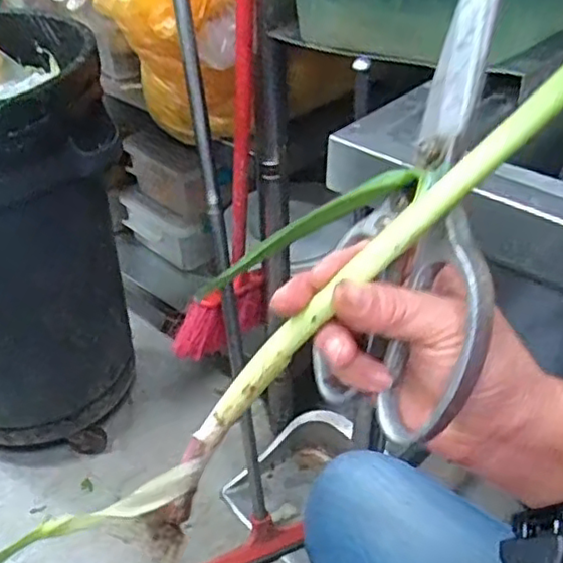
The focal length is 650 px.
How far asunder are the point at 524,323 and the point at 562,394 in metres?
0.252

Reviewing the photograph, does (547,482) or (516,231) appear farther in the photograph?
(516,231)

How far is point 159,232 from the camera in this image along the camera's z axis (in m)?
1.480

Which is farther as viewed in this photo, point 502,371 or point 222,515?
point 222,515

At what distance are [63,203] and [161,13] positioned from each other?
1.029 ft

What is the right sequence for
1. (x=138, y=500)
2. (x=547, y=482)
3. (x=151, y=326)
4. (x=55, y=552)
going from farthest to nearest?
1. (x=151, y=326)
2. (x=55, y=552)
3. (x=138, y=500)
4. (x=547, y=482)

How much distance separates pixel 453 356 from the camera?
0.274 metres

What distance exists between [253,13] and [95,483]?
0.905 meters

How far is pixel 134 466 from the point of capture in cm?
128.8

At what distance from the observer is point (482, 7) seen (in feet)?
0.875

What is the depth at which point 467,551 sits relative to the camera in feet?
1.808

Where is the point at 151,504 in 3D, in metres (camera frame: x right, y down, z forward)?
(-0.074, 0.126, 0.352)

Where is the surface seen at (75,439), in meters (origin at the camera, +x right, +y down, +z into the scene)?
(-0.421, 0.324, 1.271)

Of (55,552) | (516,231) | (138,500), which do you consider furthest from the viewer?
(55,552)

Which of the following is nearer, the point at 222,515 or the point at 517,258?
the point at 517,258

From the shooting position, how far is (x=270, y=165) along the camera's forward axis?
3.191ft

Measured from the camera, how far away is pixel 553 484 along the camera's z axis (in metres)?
0.310

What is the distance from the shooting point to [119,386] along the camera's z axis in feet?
4.310

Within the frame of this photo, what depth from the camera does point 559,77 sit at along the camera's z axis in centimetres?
24.0

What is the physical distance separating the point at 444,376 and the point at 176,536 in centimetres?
18.8

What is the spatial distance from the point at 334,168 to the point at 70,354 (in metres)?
0.713

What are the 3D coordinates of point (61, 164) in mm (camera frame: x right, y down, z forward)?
(-312, -164, 919)

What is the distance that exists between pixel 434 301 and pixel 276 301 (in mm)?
67
